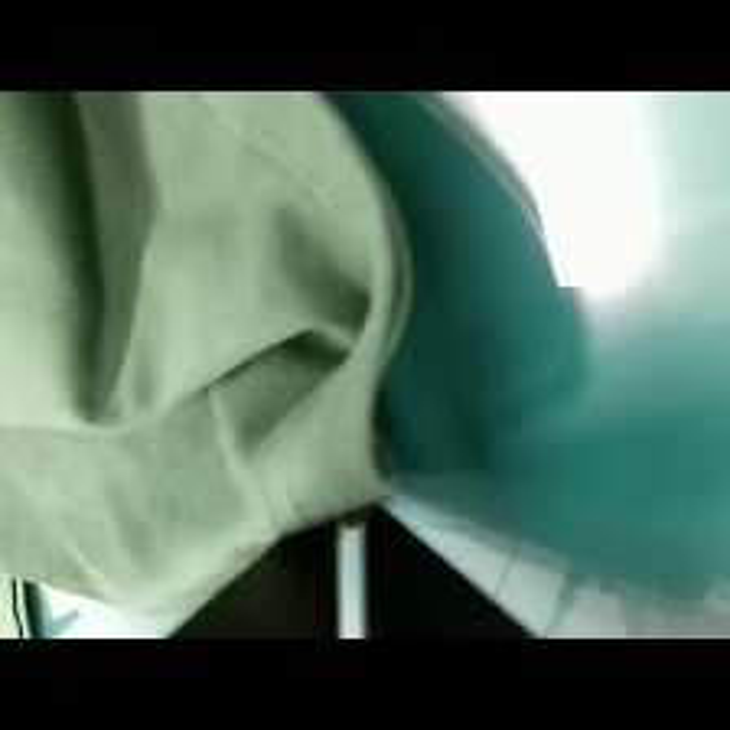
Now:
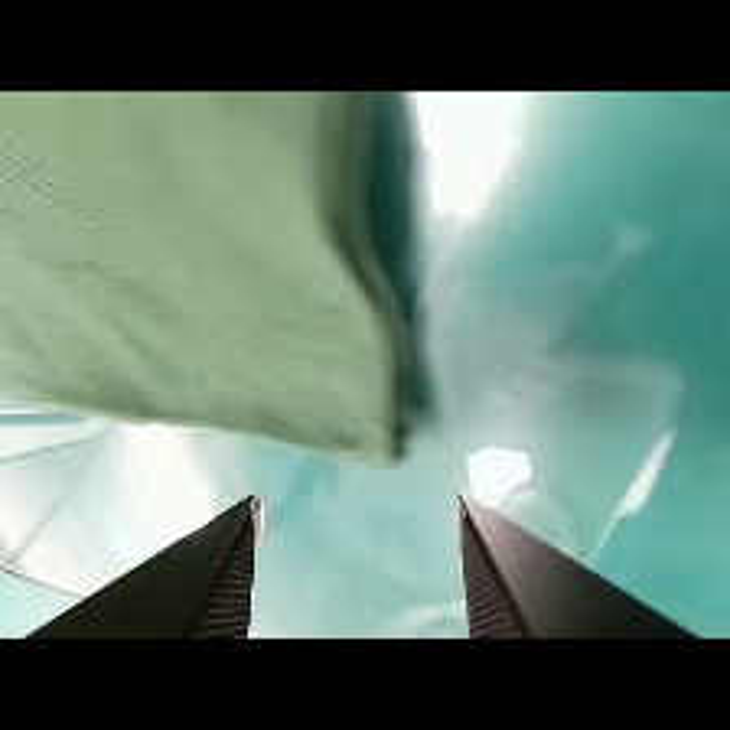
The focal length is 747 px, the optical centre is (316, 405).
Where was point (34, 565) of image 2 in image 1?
out of view
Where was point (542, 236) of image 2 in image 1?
out of view
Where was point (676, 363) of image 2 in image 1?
out of view
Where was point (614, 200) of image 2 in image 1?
out of view
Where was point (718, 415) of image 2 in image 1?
out of view
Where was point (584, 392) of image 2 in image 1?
out of view
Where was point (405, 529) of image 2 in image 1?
out of view
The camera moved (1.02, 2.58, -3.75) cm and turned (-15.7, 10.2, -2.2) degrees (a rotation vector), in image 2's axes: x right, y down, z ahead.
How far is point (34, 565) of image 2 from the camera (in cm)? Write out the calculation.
Match in image 1: out of view, so can't triangulate
Depth ≈ 40.5 cm
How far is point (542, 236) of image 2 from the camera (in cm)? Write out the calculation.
Match in image 1: out of view, so can't triangulate
Depth ≈ 15.7 cm
